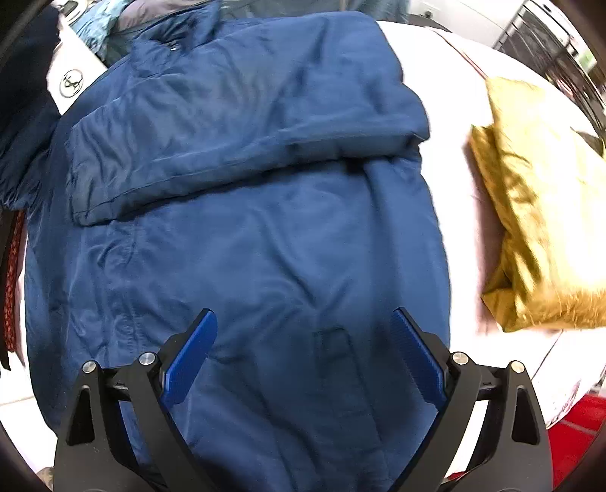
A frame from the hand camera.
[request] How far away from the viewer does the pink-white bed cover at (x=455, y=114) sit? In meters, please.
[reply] Around 0.201 m.
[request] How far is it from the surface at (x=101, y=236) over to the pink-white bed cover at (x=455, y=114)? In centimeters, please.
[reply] 44.3 cm or so.
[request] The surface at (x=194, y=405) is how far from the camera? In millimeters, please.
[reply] The camera is 149 mm from the surface at (x=194, y=405).
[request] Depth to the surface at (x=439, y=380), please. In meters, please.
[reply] Maybe 0.060 m.
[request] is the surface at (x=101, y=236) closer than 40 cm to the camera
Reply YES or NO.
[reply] YES
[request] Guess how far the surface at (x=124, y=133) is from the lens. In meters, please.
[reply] About 0.183 m from the camera.
